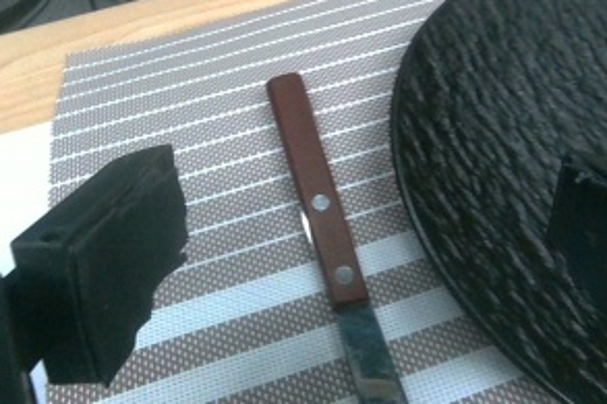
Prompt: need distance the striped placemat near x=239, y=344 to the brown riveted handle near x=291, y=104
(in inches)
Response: 3.6 in.

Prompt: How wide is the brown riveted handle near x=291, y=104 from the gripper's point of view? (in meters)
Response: 0.014 m.

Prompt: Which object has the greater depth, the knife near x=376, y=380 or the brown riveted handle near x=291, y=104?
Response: The brown riveted handle.

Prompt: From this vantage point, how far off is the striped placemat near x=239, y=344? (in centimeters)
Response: 14.9 cm.

